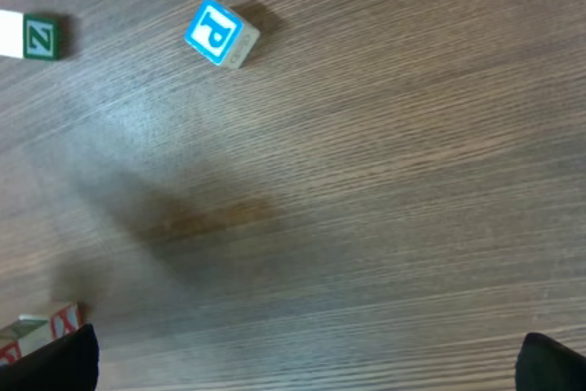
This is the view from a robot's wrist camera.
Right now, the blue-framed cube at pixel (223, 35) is 22 cm from the gripper tips.
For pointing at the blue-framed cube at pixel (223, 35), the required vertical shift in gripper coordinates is up.
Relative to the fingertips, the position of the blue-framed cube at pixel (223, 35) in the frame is higher.
